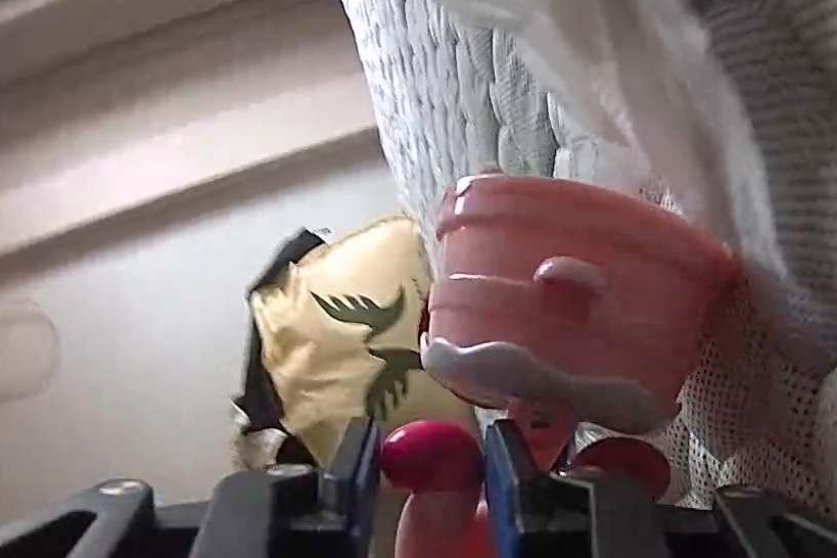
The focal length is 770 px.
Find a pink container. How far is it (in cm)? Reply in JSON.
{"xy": [576, 297], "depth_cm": 12.9}
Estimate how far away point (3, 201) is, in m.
2.106
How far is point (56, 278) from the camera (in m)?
2.037
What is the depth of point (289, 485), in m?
0.094
